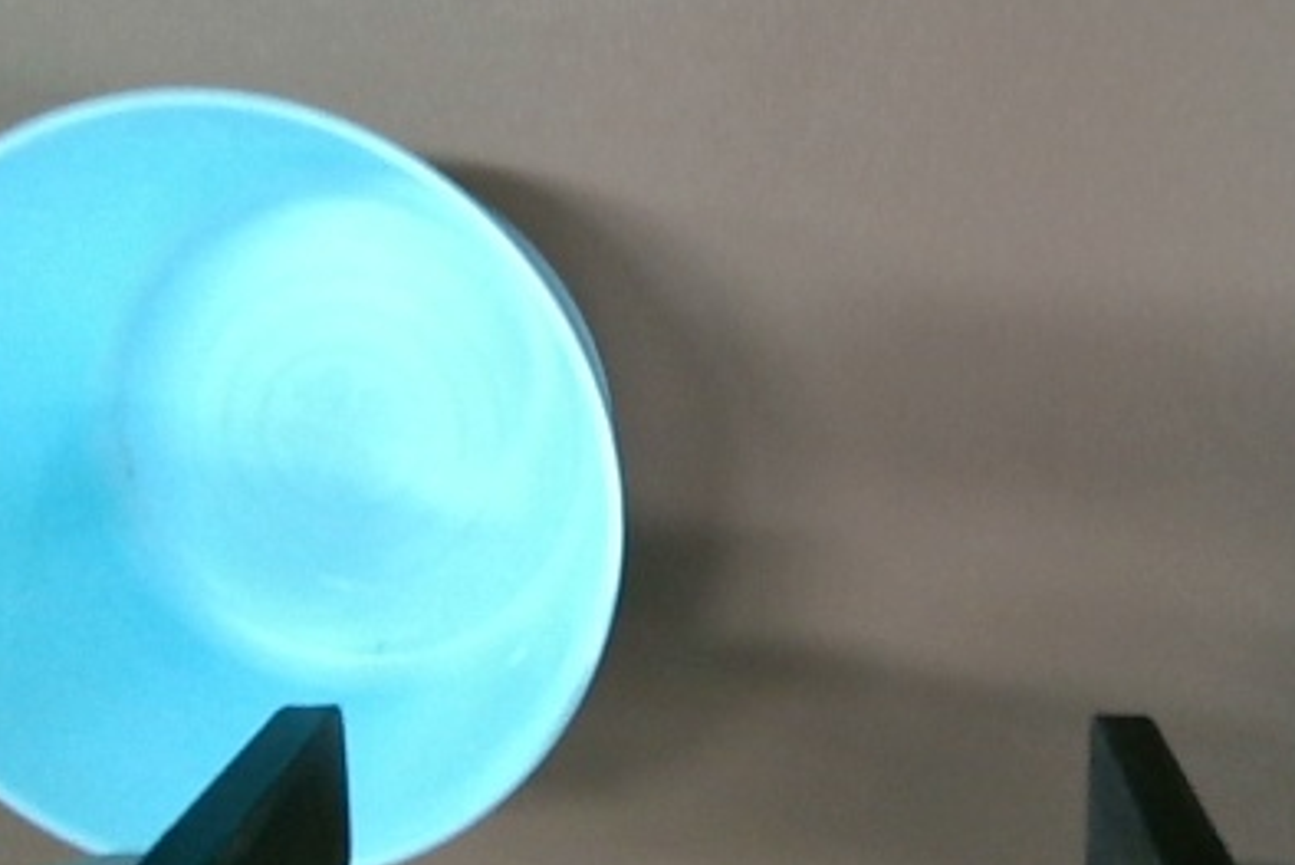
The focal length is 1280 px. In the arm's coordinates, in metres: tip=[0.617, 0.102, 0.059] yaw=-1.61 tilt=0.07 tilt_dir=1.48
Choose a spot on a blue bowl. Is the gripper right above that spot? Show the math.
Blue bowl: pixel (218, 416)
Going straight down, the gripper lands at: (773, 578)
Offset right in the picture ≈ -0.094 m
Offset up in the picture ≈ 0.031 m
Picture right, in the arm's axes = (cos(yaw), sin(yaw)) = (cos(-1.61), sin(-1.61)) = (-0.039, -0.999)
Picture up, in the arm's axes = (-sin(yaw), cos(yaw)) = (0.999, -0.039)
Move = offset right * picture right + offset up * picture up = -0.094 * (-0.039, -0.999) + 0.031 * (0.999, -0.039) = (0.035, 0.093) m
New position = tip + move = (0.617, 0.102) + (0.035, 0.093) = (0.652, 0.195) m
Distance to move = sqrt(0.035^2 + 0.093^2) = 0.099 m
Lined up (within 0.02 m)? 0.099 >= 0.02, so no
